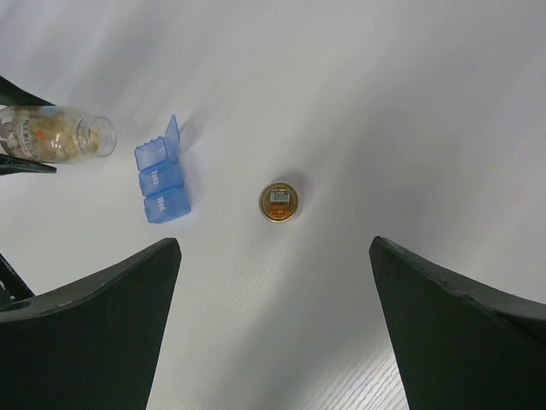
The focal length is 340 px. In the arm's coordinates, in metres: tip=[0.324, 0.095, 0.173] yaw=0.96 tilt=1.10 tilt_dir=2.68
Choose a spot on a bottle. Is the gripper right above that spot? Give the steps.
Bottle: at (44, 134)
Where the gripper would land: (326, 258)
Offset right in the picture ≈ -0.219 m
Offset up in the picture ≈ 0.103 m
Picture right, in the arm's axes = (cos(yaw), sin(yaw)) = (cos(0.96), sin(0.96)) = (0.574, 0.819)
Picture up, in the arm's axes = (-sin(yaw), cos(yaw)) = (-0.819, 0.574)
Move = offset right × picture right + offset up × picture up = -0.219 × (0.574, 0.819) + 0.103 × (-0.819, 0.574) = (-0.210, -0.120) m
Goal = tip + move = (0.324, 0.095) + (-0.210, -0.120) = (0.114, -0.025) m
Length of the move = √((-0.210)² + (-0.120)²) = 0.242 m
Lined up (within 0.02 m)? 0.242 ≥ 0.02, so no
